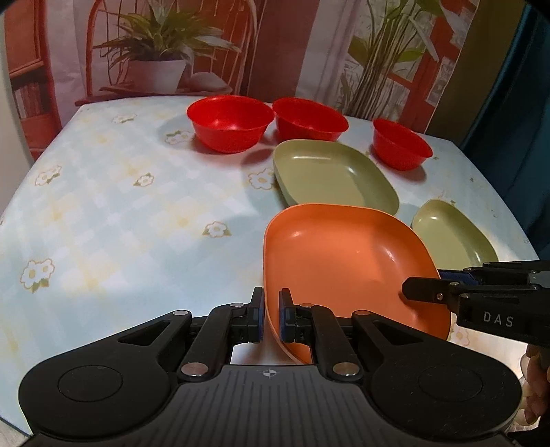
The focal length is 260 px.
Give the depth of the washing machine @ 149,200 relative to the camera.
No washing machine in this image
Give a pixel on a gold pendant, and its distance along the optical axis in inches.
Can't see any gold pendant
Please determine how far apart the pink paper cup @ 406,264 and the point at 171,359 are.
Not in this picture
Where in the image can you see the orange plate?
347,261
